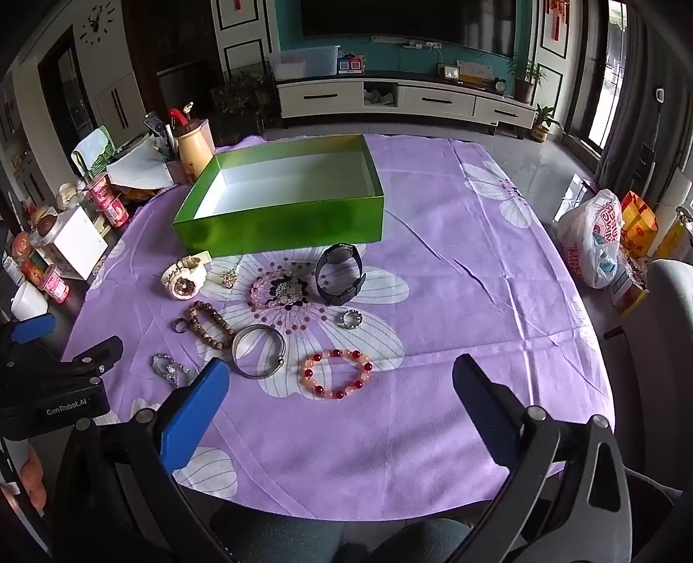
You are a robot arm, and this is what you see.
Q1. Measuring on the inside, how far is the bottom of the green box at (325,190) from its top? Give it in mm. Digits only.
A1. 68

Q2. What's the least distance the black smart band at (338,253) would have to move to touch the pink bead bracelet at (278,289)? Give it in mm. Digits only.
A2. 15

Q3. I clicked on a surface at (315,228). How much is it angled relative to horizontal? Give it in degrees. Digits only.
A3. 88

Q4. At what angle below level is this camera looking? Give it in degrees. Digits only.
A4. 52

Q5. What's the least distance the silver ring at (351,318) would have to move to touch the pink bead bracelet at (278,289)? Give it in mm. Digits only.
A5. 44

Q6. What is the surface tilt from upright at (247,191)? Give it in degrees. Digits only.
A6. 89

